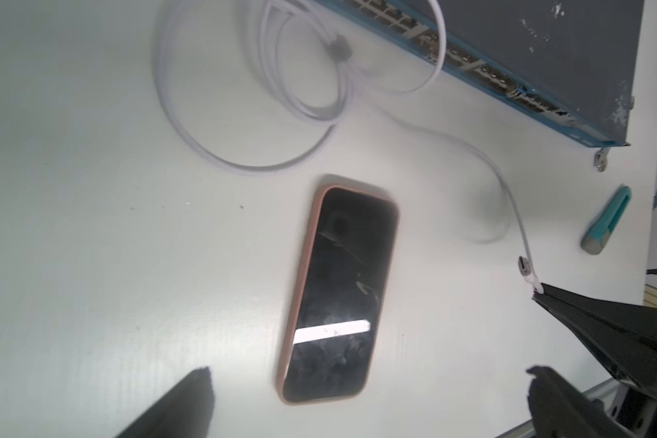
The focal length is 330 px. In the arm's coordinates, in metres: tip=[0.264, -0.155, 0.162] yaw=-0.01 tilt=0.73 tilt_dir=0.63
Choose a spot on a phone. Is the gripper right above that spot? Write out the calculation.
Phone: at (352, 226)
Going straight down, the gripper lands at: (240, 266)
Error right in the picture ≈ 0.079 m
Error up in the picture ≈ 0.020 m
Picture right, in the arm's axes = (cos(yaw), sin(yaw)) = (cos(-0.01), sin(-0.01)) = (1.000, -0.010)
Picture up, in the arm's axes = (-sin(yaw), cos(yaw)) = (0.010, 1.000)
Move = error right × picture right + error up × picture up = 0.079 × (1.000, -0.010) + 0.020 × (0.010, 1.000) = (0.079, 0.019) m
New position = tip + move = (0.264, -0.155) + (0.079, 0.019) = (0.343, -0.136) m
Distance to move = √(0.079² + 0.019²) = 0.081 m
Lined up (within 0.02 m)? 0.081 ≥ 0.02, so no
